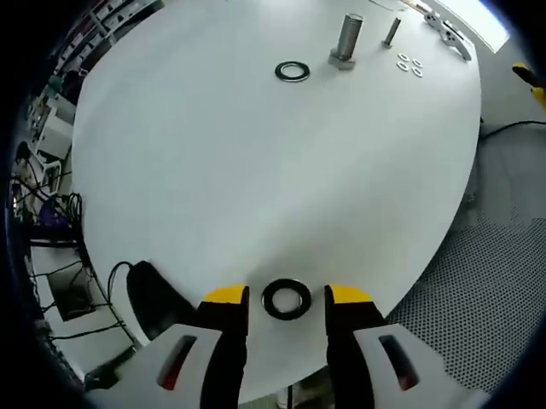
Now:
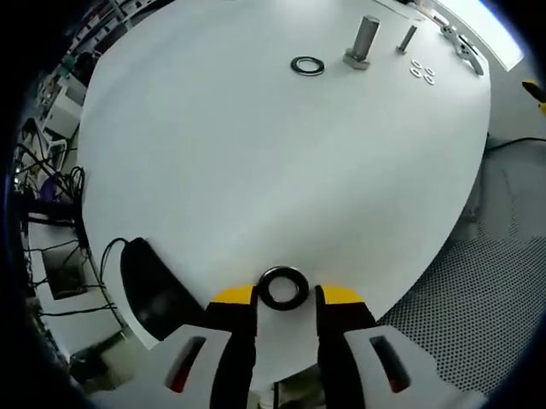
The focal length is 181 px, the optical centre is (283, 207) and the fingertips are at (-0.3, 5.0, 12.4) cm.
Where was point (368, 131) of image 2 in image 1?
[359, 134]
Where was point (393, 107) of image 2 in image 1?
[383, 106]
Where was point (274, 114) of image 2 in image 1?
[262, 126]
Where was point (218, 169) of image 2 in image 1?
[212, 186]
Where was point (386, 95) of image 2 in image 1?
[375, 93]
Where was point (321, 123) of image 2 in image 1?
[311, 131]
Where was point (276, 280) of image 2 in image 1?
[279, 292]
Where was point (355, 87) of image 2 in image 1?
[342, 88]
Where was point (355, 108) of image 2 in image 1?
[344, 111]
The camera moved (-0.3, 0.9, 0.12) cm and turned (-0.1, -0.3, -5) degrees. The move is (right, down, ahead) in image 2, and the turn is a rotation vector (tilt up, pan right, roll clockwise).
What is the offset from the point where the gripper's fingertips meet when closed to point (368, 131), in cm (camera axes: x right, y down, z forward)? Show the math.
In image 1: (359, 134)
Lens distortion: too large to triangulate
Depth ≈ 13.6 cm
Right of the camera ≈ 7.4 cm
Down from the camera ≈ -6.7 cm
Offset = (right, down, depth) − fingertips = (7.4, -6.7, 13.6) − (-0.3, 5.0, 12.4) = (7.7, -11.7, 1.2) cm
Would the fingertips close on that exact spot? no
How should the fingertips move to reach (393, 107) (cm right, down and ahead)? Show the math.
In image 1: (383, 106)
Lens distortion: too large to triangulate
Depth ≈ 13.9 cm
Right of the camera ≈ 11.3 cm
Down from the camera ≈ -10.3 cm
Offset = (right, down, depth) − fingertips = (11.3, -10.3, 13.9) − (-0.3, 5.0, 12.4) = (11.6, -15.3, 1.5) cm
Would the fingertips close on that exact spot? no
